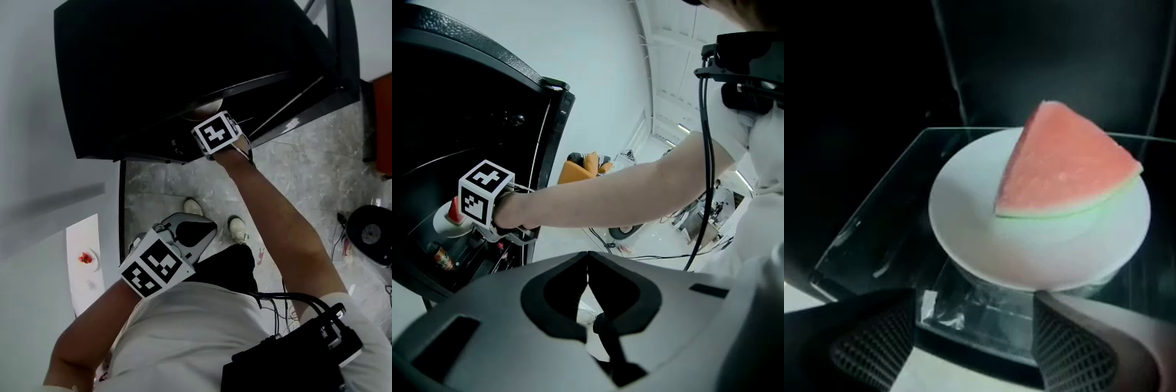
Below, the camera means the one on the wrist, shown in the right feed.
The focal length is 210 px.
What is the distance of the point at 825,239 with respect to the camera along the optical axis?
155mm

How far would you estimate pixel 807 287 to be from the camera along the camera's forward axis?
0.449 feet

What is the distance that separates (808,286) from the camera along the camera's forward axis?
0.452 feet

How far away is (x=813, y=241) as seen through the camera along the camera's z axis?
0.467ft

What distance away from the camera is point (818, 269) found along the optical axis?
15.0 centimetres

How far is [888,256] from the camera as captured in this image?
20.1 centimetres

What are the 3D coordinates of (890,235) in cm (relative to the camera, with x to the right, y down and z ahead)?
(-9.1, 4.1, 20.8)

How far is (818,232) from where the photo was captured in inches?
5.78

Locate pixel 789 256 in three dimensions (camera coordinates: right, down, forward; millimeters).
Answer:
(-139, 45, 122)

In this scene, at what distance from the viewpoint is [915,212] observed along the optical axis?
0.749ft

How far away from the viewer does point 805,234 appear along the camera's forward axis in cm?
13.5
